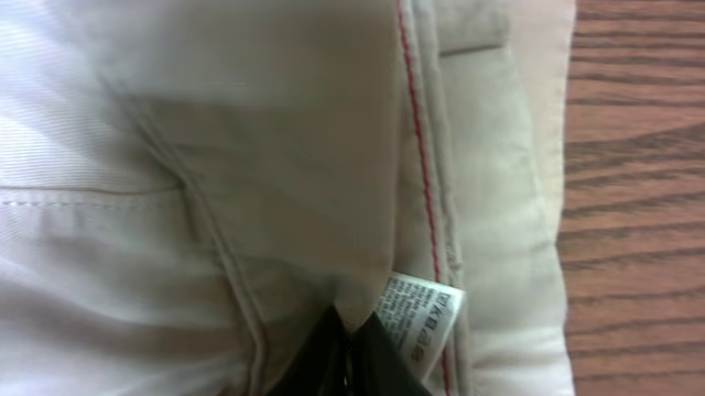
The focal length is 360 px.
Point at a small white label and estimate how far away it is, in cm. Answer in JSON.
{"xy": [420, 304], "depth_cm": 9.4}
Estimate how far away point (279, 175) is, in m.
0.094
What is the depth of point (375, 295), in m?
0.097
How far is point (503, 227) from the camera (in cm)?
9.8
